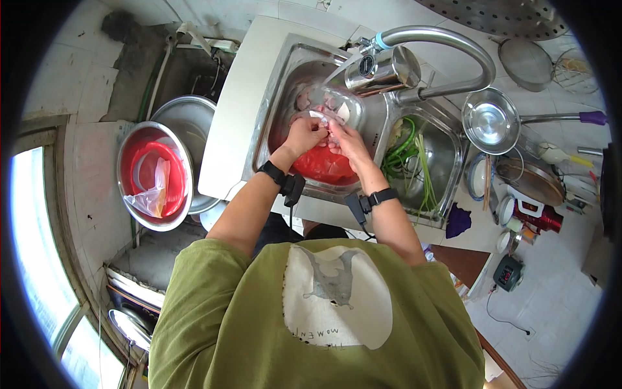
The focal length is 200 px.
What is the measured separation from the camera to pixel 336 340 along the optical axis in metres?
0.166

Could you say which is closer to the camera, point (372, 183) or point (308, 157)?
point (372, 183)

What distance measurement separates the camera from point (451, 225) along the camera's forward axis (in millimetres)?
660

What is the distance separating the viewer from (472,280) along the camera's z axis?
3.356 ft

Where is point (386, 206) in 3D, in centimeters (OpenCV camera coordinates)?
(14.5, 2.5, 38.7)

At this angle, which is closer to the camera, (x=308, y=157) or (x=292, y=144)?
(x=292, y=144)

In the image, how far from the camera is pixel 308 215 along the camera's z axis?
539 mm

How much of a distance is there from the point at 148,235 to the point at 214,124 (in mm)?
921

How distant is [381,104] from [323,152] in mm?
237

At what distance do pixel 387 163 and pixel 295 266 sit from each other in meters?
0.540

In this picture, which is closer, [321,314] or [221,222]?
[321,314]

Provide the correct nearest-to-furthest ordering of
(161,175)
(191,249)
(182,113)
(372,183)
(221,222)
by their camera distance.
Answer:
(191,249), (221,222), (372,183), (161,175), (182,113)

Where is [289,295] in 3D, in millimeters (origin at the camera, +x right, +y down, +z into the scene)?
(-30, 120, 214)

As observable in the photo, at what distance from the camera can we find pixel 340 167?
1.787 feet

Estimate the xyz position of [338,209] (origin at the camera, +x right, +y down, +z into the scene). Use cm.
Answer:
(6.7, 4.3, 55.8)

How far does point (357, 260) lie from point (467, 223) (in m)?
0.703

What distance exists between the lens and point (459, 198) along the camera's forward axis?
0.636m

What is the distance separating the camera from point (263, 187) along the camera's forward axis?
35.7cm

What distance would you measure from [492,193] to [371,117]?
817 millimetres

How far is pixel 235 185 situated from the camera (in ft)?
1.551

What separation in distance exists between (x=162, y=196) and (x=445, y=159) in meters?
1.181

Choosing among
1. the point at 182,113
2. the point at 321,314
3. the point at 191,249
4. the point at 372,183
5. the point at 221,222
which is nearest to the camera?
the point at 321,314

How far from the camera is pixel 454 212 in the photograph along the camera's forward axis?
2.142 feet
